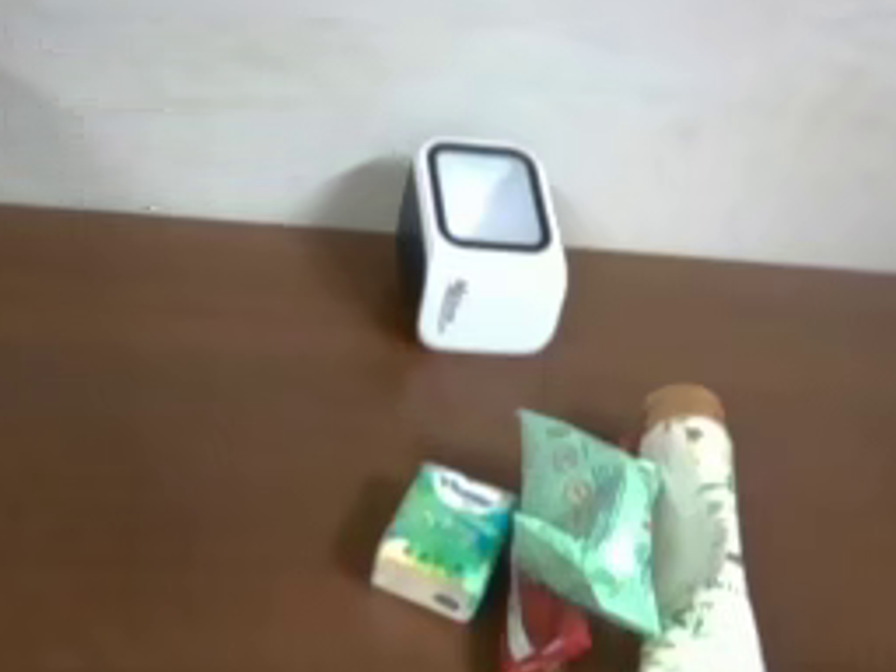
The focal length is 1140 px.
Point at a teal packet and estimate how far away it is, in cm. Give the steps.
Location: (582, 551)
Endpoints: (515, 517), (651, 528)
Size in pixels = sqrt((651 - 515)**2 + (528 - 517)**2) = 136 px
True size ~ 6.1 cm
Depth = focal length * true size / size in pixels = 1140 * 6.1 / 136 = 51.1 cm
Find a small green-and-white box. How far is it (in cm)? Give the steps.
Location: (442, 544)
Endpoints: (392, 518), (495, 562)
Size in pixels = sqrt((495 - 392)**2 + (562 - 518)**2) = 112 px
True size ~ 5.3 cm
Depth = focal length * true size / size in pixels = 1140 * 5.3 / 112 = 53.9 cm
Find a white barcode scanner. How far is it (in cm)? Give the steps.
Location: (481, 246)
Endpoints: (483, 145), (483, 351)
Size in pixels = 351 - 145 = 206 px
True size ~ 13.4 cm
Depth = focal length * true size / size in pixels = 1140 * 13.4 / 206 = 74.2 cm
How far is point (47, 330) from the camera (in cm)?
67.0
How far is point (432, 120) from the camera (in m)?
0.761
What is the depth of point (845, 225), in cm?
85.2
